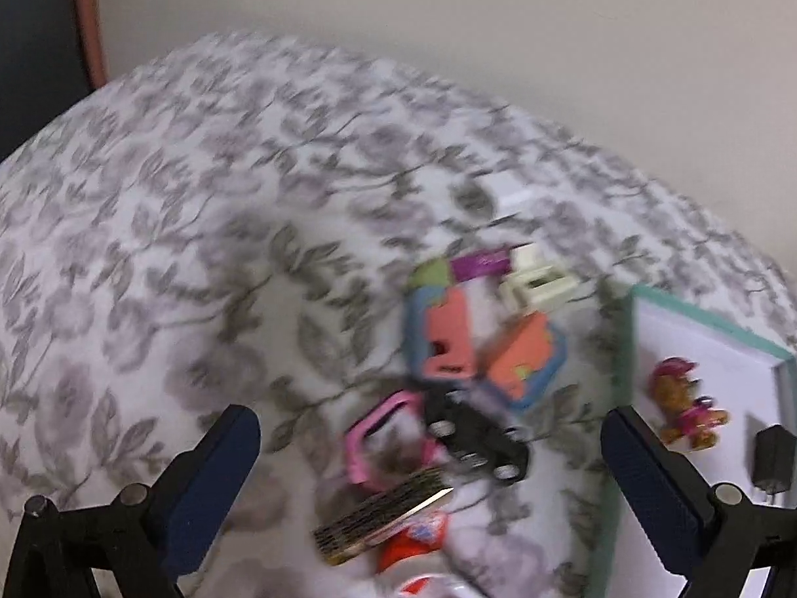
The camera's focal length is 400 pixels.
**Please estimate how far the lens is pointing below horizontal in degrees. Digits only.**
55

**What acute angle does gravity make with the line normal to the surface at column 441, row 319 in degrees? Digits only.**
4

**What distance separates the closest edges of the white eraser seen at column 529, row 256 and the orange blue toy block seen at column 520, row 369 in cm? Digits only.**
4.0

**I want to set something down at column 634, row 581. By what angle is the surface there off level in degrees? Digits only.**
0

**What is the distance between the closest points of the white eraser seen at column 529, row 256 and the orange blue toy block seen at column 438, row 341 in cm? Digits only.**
4.9

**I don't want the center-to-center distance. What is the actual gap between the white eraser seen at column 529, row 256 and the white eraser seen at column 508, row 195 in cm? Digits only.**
4.6

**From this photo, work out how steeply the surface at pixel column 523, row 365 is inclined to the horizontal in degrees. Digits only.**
5

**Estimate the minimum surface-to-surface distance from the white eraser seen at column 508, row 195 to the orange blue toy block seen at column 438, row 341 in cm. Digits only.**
9.8

